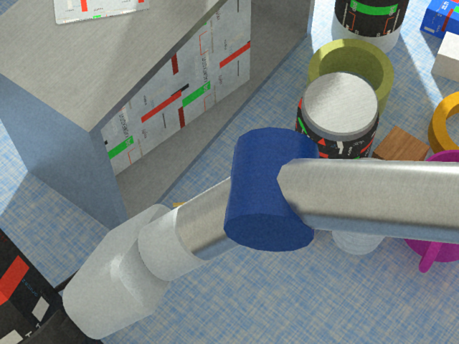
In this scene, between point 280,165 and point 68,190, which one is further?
point 68,190

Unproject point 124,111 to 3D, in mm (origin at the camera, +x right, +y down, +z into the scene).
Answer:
(-108, -62, 727)

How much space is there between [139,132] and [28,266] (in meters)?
0.207

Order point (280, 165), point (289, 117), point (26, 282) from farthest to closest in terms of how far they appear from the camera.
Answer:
point (289, 117), point (26, 282), point (280, 165)

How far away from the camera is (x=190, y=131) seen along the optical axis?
2.738ft

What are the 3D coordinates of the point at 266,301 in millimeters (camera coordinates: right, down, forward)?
(39, 136, 744)

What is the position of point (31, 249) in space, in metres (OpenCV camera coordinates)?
(-0.217, 0.085, 0.776)

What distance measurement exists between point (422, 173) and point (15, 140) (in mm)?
496

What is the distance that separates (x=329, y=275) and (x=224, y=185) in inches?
12.15

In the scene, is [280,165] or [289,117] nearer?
[280,165]

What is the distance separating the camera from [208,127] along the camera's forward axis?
837 millimetres

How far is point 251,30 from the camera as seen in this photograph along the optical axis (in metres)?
0.909

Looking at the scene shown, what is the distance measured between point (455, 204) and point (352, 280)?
0.391m

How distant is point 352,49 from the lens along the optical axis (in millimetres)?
853

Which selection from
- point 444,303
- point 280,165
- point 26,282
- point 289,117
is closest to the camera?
point 280,165

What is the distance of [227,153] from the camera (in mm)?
833

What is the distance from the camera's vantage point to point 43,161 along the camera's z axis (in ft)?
2.452

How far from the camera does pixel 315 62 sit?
32.93 inches

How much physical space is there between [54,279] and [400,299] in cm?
36.9

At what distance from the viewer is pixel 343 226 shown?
43.1 cm

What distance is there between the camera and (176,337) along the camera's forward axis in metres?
0.726

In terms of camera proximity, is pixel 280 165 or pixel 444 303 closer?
pixel 280 165

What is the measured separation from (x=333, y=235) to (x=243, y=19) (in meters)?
0.254
